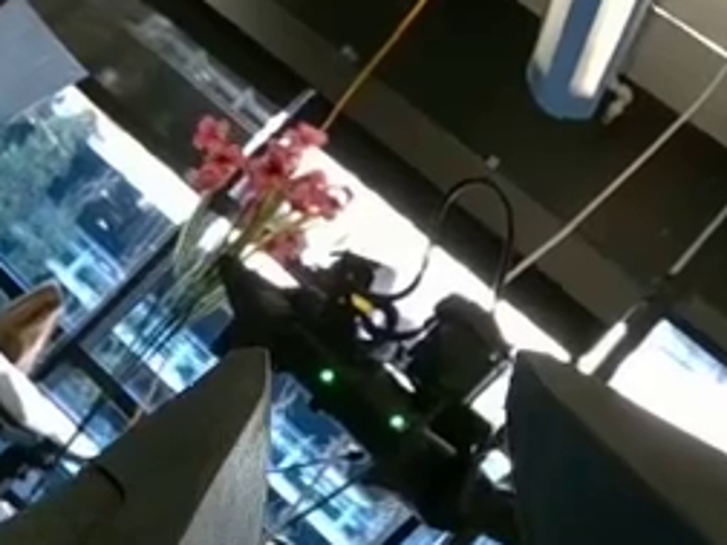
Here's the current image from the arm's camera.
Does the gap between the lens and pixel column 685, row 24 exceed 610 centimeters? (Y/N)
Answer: N
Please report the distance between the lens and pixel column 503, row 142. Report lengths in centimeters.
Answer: 349.9 centimeters
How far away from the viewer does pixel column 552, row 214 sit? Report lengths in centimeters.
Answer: 343.9 centimeters
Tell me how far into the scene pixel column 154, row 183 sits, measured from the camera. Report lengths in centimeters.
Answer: 369.3 centimeters
